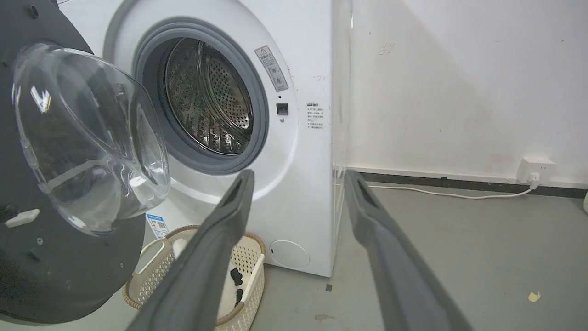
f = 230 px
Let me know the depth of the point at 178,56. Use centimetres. 56.0
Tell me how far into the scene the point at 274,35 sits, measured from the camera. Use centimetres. 35.9
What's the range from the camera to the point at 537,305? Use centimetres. 50.5
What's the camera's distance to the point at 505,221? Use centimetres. 74.8
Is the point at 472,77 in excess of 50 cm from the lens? Yes
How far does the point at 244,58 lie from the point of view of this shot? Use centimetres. 40.9
